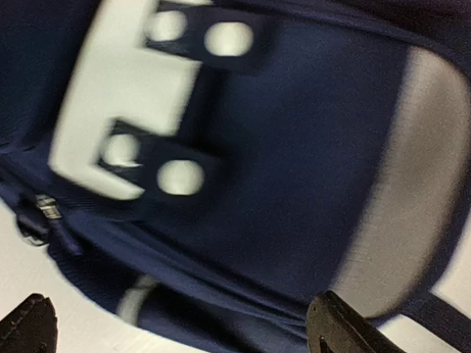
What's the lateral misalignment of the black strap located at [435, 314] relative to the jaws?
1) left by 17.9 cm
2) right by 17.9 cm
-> 2
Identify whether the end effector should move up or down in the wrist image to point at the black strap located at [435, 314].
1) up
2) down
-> 2
